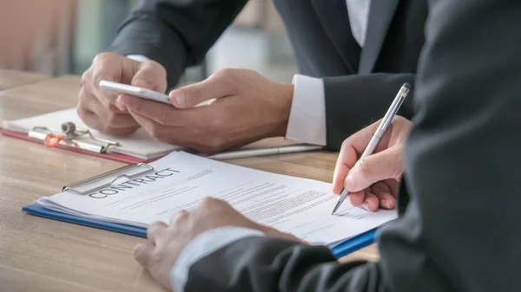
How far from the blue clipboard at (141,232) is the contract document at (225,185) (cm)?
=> Approx. 12.5 centimeters
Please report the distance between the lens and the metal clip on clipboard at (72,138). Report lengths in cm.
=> Approx. 114.9 centimeters
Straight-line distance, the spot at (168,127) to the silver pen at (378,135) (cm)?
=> Approx. 23.2 centimeters
